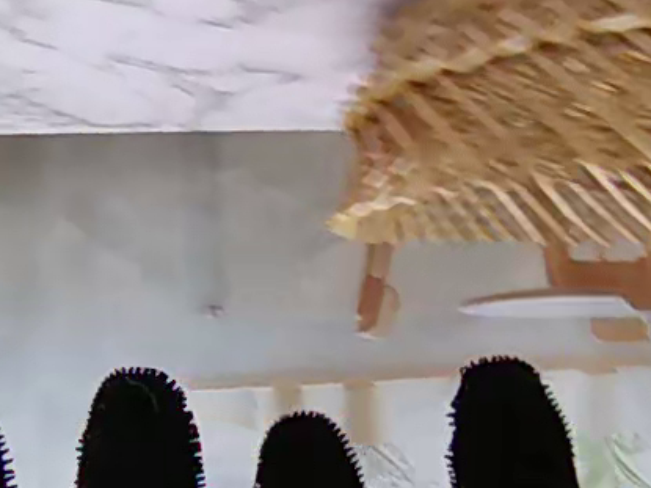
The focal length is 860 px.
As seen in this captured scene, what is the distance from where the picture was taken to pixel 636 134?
0.211 meters

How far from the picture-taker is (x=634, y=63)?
0.716 feet

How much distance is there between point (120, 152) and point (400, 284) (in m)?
0.256

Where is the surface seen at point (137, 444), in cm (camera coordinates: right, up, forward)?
(-2.3, -2.5, 10.5)

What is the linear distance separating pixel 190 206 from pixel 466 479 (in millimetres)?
609

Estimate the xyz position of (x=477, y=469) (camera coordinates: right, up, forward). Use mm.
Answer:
(21, -31, 116)

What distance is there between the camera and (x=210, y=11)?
29.8 centimetres

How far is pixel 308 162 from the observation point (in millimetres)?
734

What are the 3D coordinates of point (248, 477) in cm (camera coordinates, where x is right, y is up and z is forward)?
(-6.0, -18.5, 66.4)

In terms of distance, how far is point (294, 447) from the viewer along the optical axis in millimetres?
120

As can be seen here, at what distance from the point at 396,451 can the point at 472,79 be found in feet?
1.644

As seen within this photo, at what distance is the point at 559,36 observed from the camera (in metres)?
0.221

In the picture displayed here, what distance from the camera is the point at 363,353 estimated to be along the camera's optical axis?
70.8cm

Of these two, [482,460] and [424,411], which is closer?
[482,460]

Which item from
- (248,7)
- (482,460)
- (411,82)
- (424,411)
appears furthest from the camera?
(424,411)

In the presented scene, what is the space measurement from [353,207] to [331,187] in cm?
46.7

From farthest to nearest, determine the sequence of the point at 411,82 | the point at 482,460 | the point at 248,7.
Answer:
the point at 248,7
the point at 411,82
the point at 482,460

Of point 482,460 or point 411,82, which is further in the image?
point 411,82

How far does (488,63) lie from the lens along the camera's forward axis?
0.235 metres

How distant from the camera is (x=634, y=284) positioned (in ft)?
2.527

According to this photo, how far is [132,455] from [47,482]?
58.6 cm

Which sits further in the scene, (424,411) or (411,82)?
(424,411)

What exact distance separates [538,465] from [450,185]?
5.02 inches
